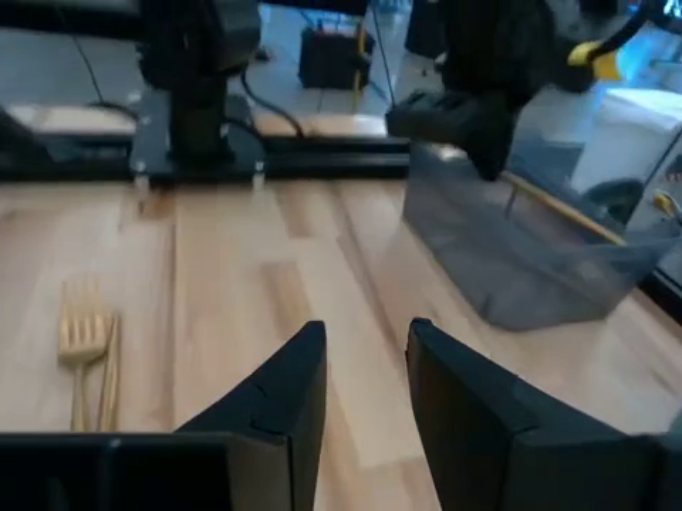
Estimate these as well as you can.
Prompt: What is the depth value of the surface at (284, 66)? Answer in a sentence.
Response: The surface at (284, 66) appears at a camera distance of 136.4 inches.

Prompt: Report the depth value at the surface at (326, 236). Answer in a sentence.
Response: The surface at (326, 236) sits 15.9 inches from the camera.

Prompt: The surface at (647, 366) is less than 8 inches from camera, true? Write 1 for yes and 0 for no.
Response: 0

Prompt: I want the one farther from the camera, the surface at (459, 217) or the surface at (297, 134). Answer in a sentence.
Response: For the surface at (459, 217) versus the surface at (297, 134), the deeper object is the surface at (297, 134).

